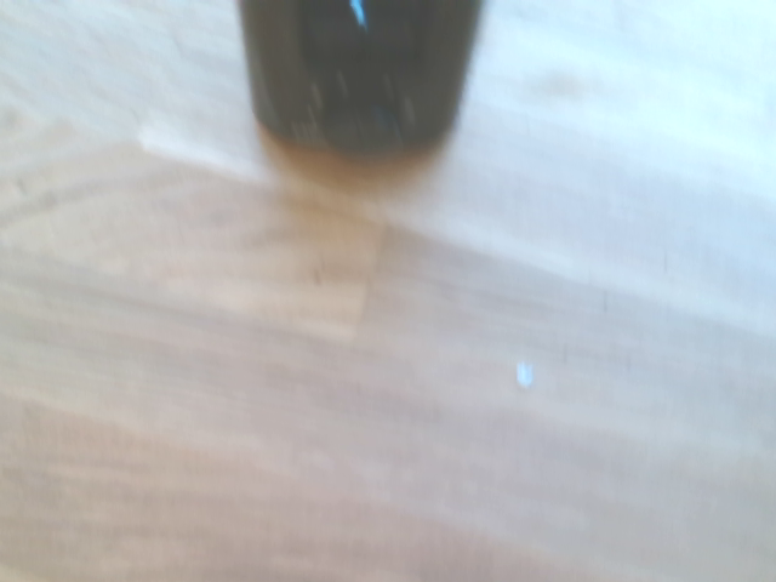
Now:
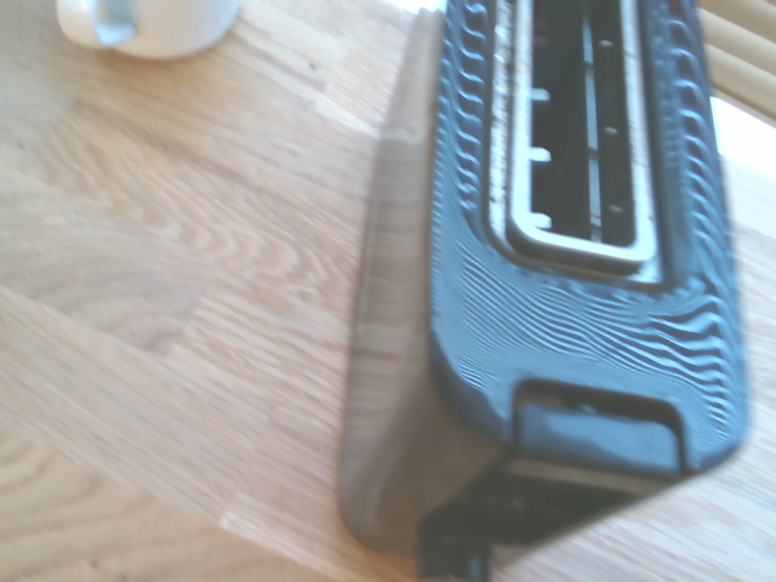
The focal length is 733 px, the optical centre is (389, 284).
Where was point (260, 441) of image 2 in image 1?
[169, 67]
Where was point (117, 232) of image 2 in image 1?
out of view
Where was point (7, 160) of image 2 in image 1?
out of view
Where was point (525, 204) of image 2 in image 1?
out of view
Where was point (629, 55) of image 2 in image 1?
out of view
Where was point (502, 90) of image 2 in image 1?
out of view
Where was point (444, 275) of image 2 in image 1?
out of view
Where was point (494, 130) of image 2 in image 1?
out of view
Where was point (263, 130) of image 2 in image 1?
out of view
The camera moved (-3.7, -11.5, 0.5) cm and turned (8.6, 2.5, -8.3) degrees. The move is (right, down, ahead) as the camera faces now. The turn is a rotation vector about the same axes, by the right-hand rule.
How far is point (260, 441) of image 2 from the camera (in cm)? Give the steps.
In image 1: (169, 67)
Lens distortion: small
With the camera's turn undone = (169, 67) rotated by (-8.6, -2.5, 8.3) degrees = (167, 149)
Disparity in y = 149 - 441 = -292 px
Pixels from centre = 149 - 284 = -135 px
Depth = (focal length × move down - pixels from centre × move ahead) / disparity = (733 × (-11.5) - (-135) × 0.5) / (-292) = (-8429.5 - (-67.5)) / (-292) = -8362 / (-292) = 28.6 cm
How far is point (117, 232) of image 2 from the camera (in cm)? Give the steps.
In image 1: out of view, so can't triangulate
Depth by eye ≈ 31.5 cm
